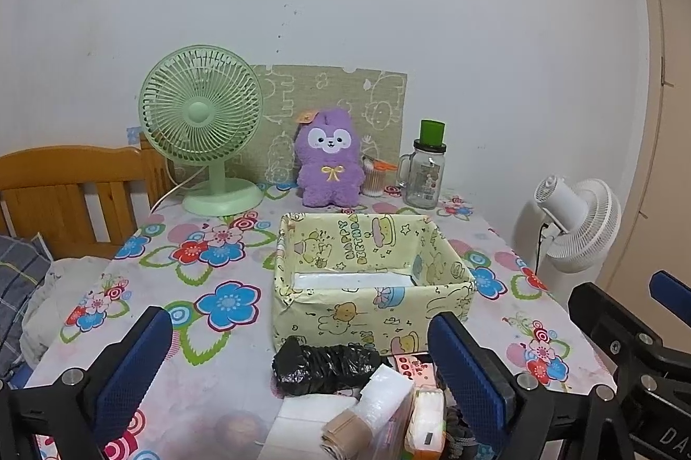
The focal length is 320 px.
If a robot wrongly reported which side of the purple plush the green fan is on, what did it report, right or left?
right

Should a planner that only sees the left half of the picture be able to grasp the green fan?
yes

